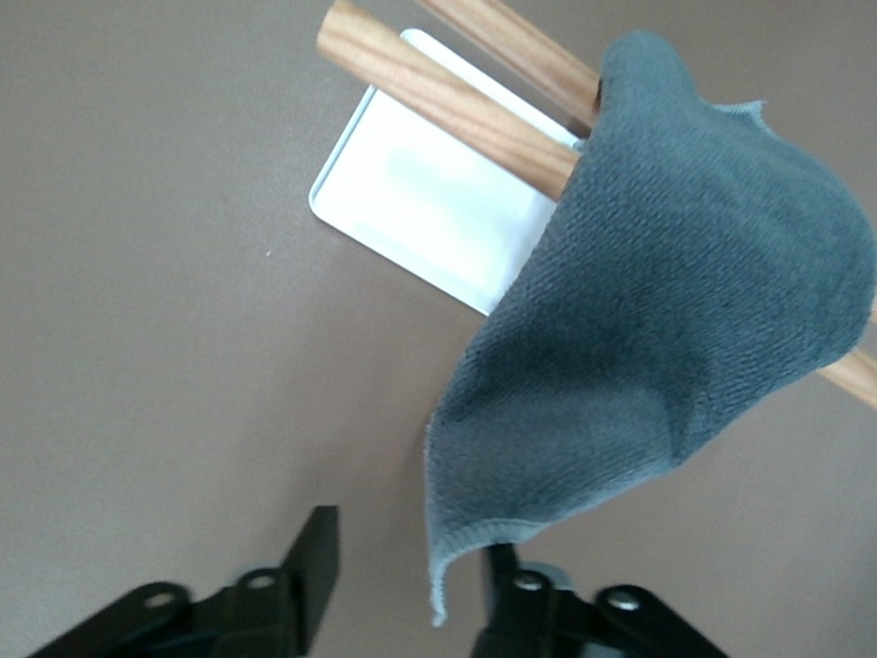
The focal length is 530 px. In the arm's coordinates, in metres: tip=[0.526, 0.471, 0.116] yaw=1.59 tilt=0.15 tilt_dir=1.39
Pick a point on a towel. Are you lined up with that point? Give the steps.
Towel: pixel (672, 343)
Where the gripper would land: (390, 428)
Error right in the image ≈ 0.074 m
Error up in the image ≈ 0.060 m
Image right, in the arm's axes = (cos(yaw), sin(yaw)) = (cos(1.59), sin(1.59)) = (-0.019, 1.000)
Image up, in the arm's axes = (-sin(yaw), cos(yaw)) = (-1.000, -0.019)
Move = error right × image right + error up × image up = 0.074 × (-0.019, 1.000) + 0.060 × (-1.000, -0.019) = (-0.061, 0.073) m
Target = tip + move = (0.526, 0.471) + (-0.061, 0.073) = (0.465, 0.544) m
Length of the move = √((-0.061)² + 0.073²) = 0.095 m
Lined up (within 0.02 m)? 0.095 ≥ 0.02, so no
